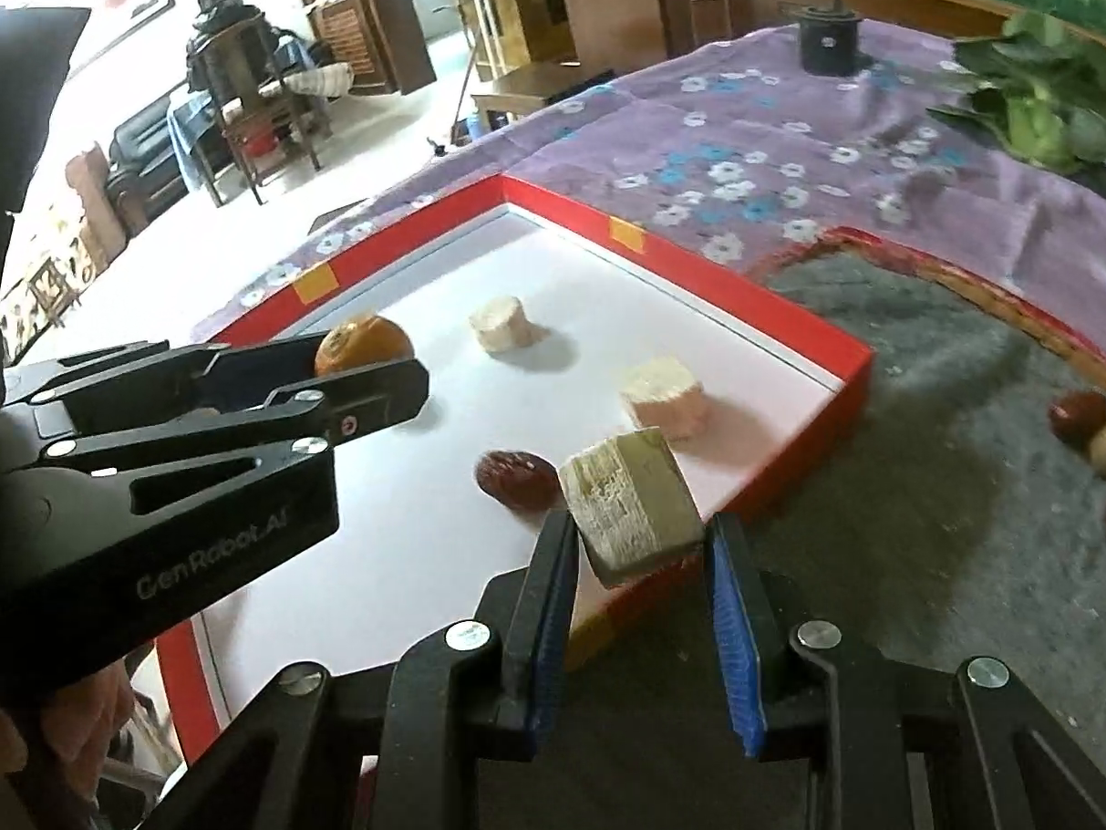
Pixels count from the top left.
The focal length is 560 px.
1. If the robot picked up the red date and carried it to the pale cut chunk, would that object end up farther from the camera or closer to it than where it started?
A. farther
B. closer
B
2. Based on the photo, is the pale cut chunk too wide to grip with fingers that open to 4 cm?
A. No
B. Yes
A
